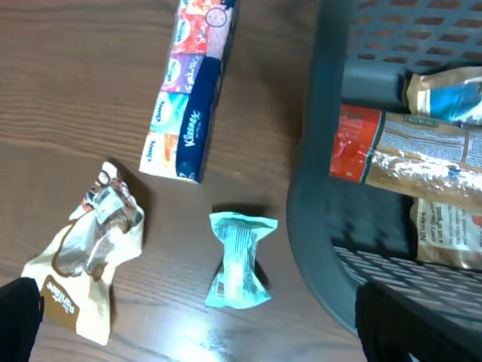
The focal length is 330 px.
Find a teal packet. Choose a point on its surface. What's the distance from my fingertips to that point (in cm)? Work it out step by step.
Where the fingertips would meet: pixel (193, 296), depth: about 9.5 cm
Teal packet: pixel (238, 292), depth: about 38.6 cm
Ahead = object depth - fingertip depth = 38.6 - 9.5 = 29.1 cm
Right of the fingertips: about 5.0 cm
Down from the fingertips: about 9.7 cm
Distance = sqrt(ahead^2 + right^2 + down^2) = sqrt(29.1^2 + 5.0^2 + 9.7^2) = 31.1 cm
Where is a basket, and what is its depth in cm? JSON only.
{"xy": [383, 38], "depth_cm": 35.0}
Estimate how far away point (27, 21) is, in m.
0.52
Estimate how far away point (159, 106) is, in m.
0.42
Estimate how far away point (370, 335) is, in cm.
8.8
